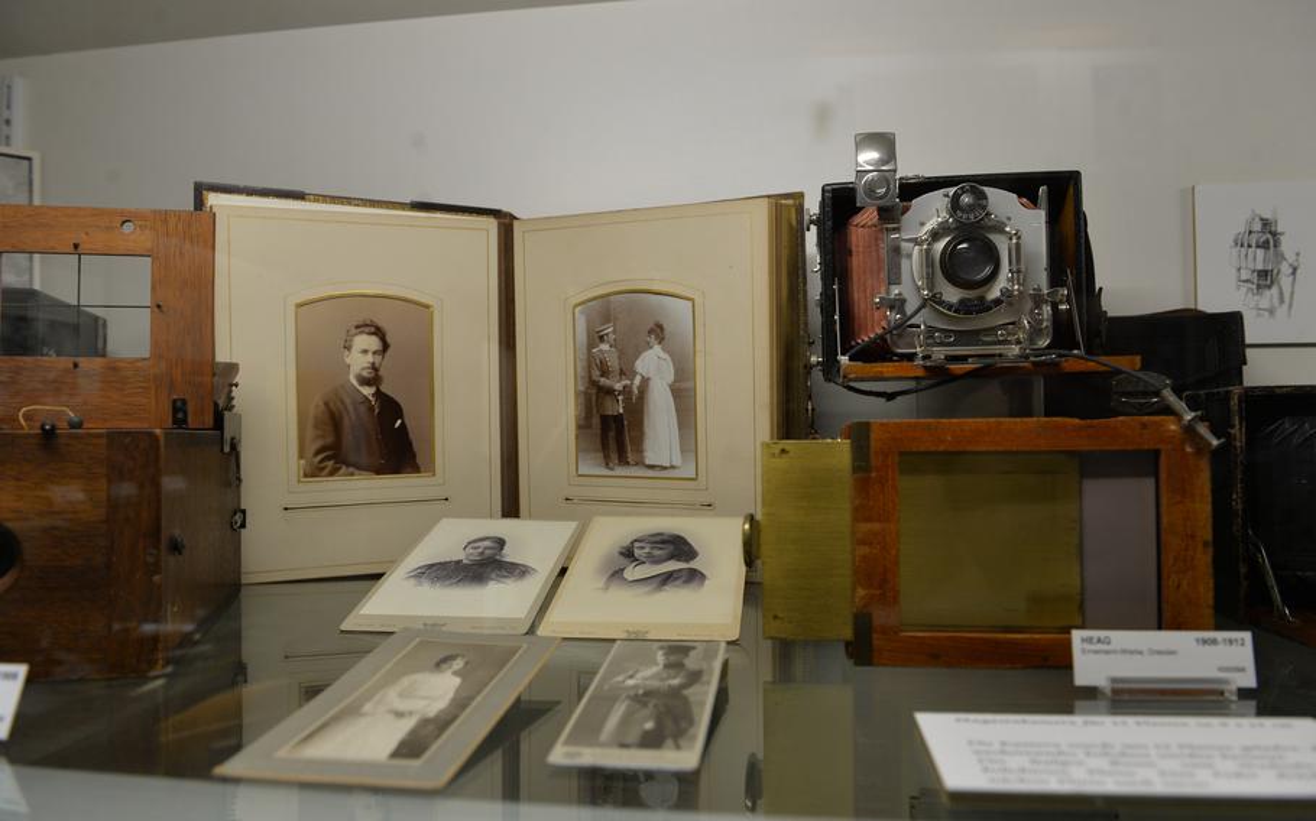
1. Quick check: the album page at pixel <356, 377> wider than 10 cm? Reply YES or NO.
YES.
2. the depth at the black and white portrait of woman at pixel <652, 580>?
About 65.1 cm.
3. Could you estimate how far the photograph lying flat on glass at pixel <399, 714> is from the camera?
About 48.4 cm.
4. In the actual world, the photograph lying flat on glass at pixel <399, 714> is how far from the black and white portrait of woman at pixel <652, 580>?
About 20.7 cm.
